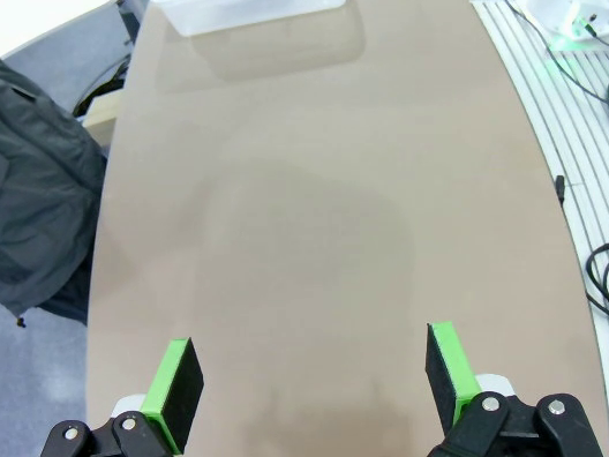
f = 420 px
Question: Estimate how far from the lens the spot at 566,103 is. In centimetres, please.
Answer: 64.8

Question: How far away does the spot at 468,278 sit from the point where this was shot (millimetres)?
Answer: 429

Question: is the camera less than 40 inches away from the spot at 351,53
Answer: Yes.

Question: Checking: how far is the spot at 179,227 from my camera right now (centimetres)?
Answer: 51.0

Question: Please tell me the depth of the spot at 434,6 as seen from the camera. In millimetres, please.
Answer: 601

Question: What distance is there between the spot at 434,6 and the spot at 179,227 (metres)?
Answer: 0.527

